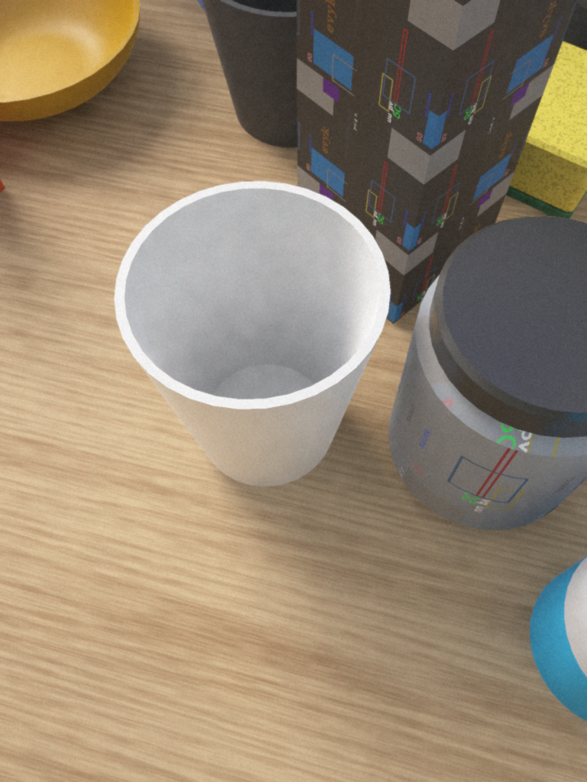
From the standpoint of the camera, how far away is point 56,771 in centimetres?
25.0

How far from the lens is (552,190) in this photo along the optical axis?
0.35 metres

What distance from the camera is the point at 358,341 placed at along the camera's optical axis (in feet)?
0.81

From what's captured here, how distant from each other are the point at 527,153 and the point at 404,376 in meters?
0.16

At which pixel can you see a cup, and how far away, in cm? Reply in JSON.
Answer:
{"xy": [254, 321], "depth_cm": 29.4}

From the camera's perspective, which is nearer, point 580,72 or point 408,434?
point 408,434

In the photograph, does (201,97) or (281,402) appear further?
(201,97)

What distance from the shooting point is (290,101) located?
35.1 cm

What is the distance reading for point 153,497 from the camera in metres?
0.29

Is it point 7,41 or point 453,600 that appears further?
point 7,41

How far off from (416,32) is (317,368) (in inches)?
5.42

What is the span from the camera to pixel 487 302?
21.2cm

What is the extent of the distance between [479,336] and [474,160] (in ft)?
0.31

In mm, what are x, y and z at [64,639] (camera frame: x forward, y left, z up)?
(270, 88, -95)

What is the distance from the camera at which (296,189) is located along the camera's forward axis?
236mm

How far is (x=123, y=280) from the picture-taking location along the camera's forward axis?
8.66 inches

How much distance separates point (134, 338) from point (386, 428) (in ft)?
0.45

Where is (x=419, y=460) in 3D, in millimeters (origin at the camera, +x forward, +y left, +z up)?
(262, -47, -26)
